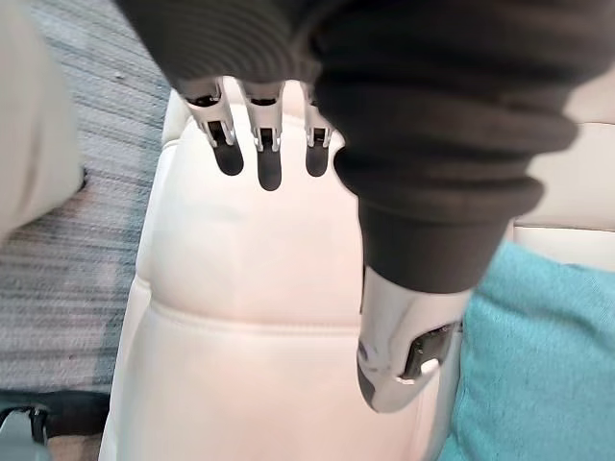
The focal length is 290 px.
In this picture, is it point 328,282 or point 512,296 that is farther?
point 512,296

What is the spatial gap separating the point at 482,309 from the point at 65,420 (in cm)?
62.6

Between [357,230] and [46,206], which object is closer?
[357,230]

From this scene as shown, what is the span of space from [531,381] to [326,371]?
0.252 metres

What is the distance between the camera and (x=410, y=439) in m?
0.316

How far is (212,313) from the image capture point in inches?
9.18

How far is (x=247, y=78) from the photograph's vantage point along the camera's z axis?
0.075m

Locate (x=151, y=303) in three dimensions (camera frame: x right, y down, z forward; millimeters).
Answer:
(-155, 62, 277)

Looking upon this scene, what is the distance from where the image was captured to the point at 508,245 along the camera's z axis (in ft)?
1.224

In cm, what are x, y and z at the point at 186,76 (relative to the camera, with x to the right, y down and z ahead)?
(-3.5, -4.4, 8.1)

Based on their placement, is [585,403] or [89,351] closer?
[585,403]

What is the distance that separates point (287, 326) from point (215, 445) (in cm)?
10.1

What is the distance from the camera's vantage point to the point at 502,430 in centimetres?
33.3

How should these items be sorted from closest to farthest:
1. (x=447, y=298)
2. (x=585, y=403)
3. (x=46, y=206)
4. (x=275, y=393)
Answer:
(x=447, y=298) → (x=275, y=393) → (x=585, y=403) → (x=46, y=206)

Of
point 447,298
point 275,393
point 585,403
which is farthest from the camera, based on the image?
point 585,403

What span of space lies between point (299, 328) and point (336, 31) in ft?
0.728

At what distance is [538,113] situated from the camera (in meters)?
0.048

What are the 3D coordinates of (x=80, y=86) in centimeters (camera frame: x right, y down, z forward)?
(-38.2, -24.5, 47.5)

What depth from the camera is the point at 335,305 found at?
0.847 feet

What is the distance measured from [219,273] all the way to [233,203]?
0.058m

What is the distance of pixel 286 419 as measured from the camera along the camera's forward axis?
9.18 inches

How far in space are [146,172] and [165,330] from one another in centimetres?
39.0

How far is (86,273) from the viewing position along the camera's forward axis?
47.8 cm
